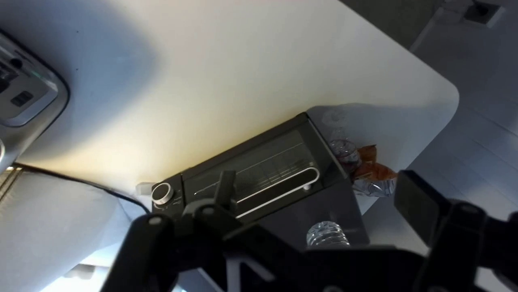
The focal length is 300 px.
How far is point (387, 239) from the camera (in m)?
1.26
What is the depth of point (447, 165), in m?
1.19
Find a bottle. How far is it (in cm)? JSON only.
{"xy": [326, 235], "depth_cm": 52.1}
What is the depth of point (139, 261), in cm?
8.9
